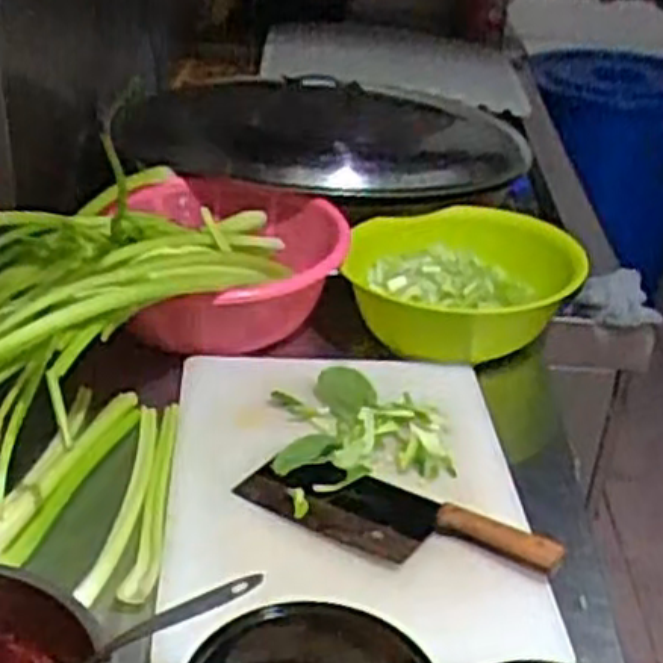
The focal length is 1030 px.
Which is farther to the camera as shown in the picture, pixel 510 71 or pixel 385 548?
pixel 510 71

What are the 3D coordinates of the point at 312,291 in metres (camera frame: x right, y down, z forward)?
(-0.023, -0.047, 1.234)

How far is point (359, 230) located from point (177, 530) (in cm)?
59.6

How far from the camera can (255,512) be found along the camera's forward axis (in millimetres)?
950

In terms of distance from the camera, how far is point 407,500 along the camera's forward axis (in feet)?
3.17

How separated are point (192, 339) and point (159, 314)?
9.7 cm

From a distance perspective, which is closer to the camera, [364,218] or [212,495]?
[212,495]

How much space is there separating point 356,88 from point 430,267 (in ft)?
2.10

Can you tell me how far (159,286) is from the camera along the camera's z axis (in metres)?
1.04

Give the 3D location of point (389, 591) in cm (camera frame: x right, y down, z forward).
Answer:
(5.0, 22.3, 86.9)

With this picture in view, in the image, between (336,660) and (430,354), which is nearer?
(336,660)

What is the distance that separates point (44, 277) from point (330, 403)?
33.7 centimetres

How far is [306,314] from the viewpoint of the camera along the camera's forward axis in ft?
4.18

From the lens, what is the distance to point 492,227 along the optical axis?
1.49 metres

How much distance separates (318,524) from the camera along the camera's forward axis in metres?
0.93

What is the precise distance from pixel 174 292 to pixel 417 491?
0.32 metres

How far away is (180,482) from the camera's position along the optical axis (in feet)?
3.22

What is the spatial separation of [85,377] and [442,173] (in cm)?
59.7

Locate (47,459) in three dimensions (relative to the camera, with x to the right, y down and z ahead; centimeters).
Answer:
(-25.8, 11.6, 92.6)

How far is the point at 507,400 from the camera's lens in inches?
54.71

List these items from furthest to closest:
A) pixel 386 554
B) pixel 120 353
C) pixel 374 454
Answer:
pixel 120 353
pixel 374 454
pixel 386 554

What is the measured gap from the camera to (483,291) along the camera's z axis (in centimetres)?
133.8

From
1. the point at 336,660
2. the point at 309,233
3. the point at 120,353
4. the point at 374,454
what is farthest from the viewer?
the point at 309,233
